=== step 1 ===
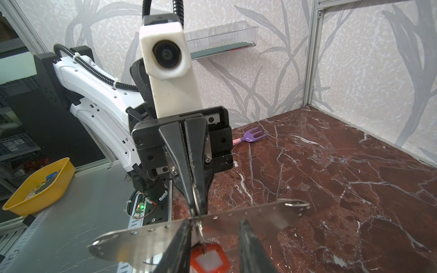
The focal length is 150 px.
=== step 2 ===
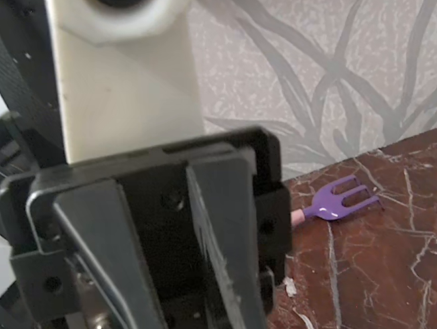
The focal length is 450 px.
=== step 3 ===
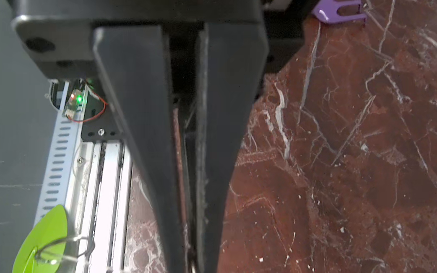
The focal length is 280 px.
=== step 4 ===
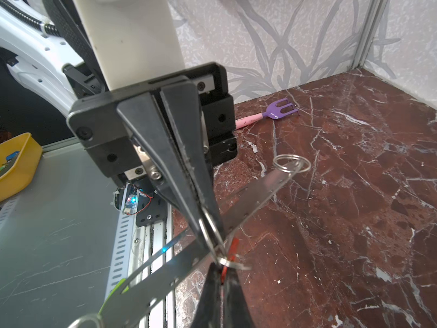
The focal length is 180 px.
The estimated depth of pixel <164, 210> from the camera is 426 millimeters.
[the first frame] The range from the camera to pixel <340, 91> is 639 millimeters.
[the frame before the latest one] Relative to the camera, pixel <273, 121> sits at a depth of 454 millimeters.
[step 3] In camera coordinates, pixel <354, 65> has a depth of 504 millimeters.
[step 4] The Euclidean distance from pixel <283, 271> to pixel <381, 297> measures 139 millimeters.
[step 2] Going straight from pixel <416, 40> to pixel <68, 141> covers 735 millimeters.
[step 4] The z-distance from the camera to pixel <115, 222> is 439 millimeters.
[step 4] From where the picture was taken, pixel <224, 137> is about 149 millimeters away.
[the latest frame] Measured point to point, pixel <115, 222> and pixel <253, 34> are 637 millimeters apart.
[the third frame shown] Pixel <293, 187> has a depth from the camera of 409 millimeters.
